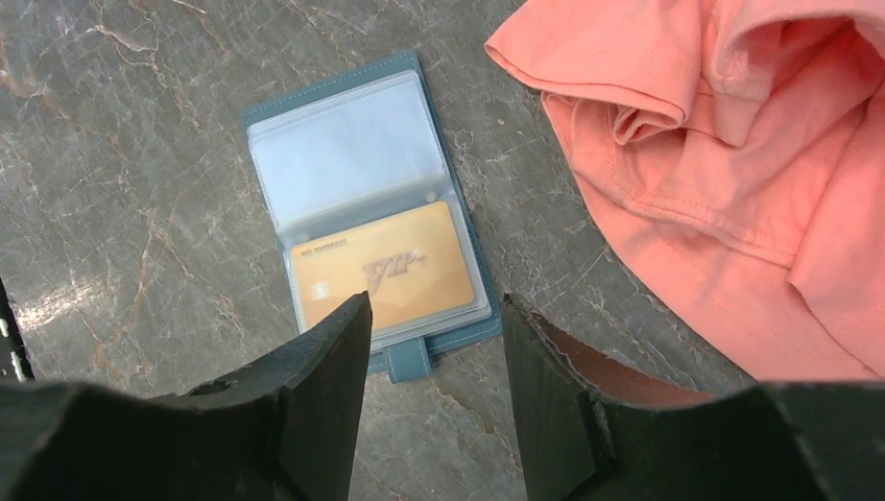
[request] Suppose the image is cut in two down the middle and only the left piece is saved. Is the part of the cloth located at column 714, row 98 in the saved piece?
A) yes B) no
[reply] B
[request] Is it false that the cloth located at column 714, row 98 sits left of the photo's centre?
A) yes B) no
[reply] A
